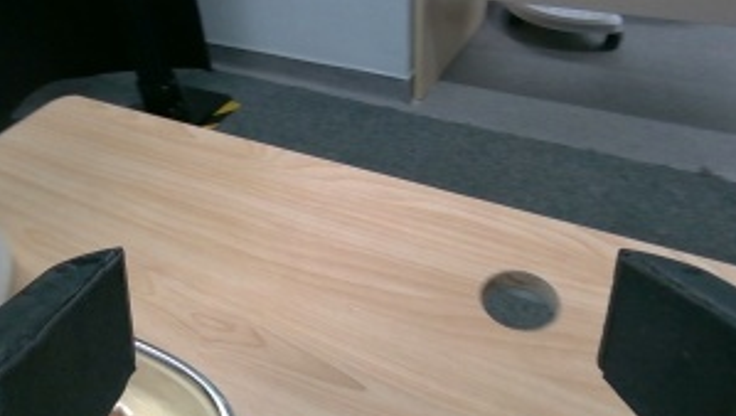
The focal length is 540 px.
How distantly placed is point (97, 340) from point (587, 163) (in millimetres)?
1454

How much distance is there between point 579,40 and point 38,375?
2038 millimetres

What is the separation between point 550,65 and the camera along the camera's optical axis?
1771 mm

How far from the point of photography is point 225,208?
0.441 meters

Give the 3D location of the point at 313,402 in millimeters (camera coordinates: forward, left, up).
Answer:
(309, 32, -115)

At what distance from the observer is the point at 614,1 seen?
4.176ft

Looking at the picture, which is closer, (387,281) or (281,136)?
(387,281)

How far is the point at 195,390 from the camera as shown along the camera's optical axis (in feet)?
0.586

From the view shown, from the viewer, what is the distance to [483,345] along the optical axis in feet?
1.102

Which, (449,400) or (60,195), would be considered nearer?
(449,400)

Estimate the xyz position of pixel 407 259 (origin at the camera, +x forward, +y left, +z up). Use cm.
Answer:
(39.1, -2.7, -3.8)

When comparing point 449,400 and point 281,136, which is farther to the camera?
point 281,136

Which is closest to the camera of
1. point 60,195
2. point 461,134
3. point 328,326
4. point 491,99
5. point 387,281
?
point 328,326

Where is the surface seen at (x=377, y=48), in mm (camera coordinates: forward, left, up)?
(1613, -24, 470)

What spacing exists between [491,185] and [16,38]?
1.321 meters

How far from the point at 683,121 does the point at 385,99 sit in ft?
2.654

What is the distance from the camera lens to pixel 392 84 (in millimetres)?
1662

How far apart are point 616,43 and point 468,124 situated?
0.668 m

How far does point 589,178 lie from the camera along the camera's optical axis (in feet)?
4.455

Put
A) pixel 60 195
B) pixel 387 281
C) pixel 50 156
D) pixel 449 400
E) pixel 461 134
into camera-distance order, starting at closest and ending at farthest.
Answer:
pixel 449 400
pixel 387 281
pixel 60 195
pixel 50 156
pixel 461 134

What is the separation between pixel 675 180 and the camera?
133.8 cm

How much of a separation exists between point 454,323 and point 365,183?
15.5 cm

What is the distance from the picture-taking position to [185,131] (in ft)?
1.740
